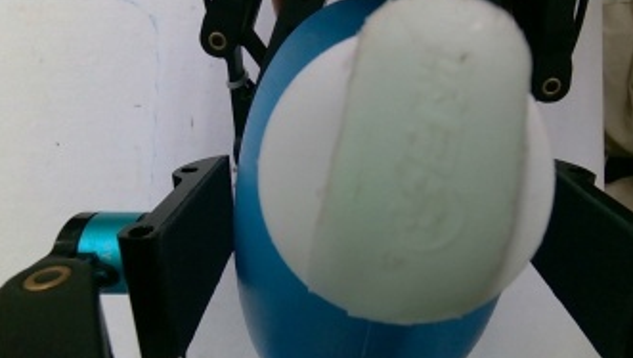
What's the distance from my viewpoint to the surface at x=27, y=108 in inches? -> 11.4
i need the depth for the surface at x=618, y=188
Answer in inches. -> 16.9
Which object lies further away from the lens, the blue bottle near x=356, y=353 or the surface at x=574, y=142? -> surface at x=574, y=142
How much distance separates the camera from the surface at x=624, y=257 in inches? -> 2.8
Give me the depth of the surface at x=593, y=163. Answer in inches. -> 10.3
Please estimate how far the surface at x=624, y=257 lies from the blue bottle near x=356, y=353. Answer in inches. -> 2.1
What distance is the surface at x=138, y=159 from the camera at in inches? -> 11.2
